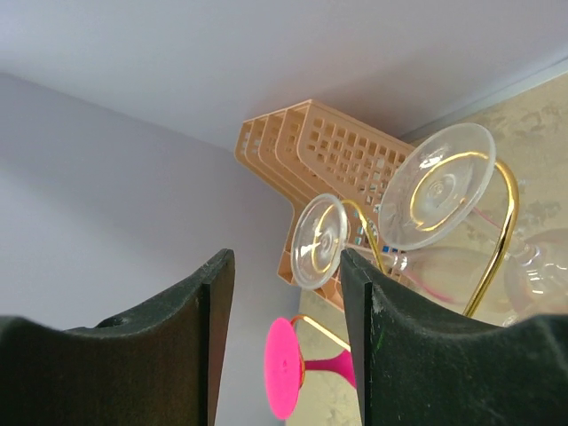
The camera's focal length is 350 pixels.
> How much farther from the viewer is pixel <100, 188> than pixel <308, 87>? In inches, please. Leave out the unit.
5.5
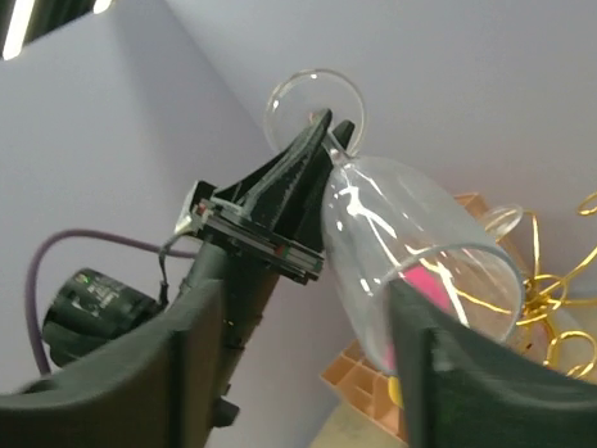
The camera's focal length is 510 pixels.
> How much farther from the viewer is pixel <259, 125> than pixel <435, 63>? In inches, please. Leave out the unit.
13.7
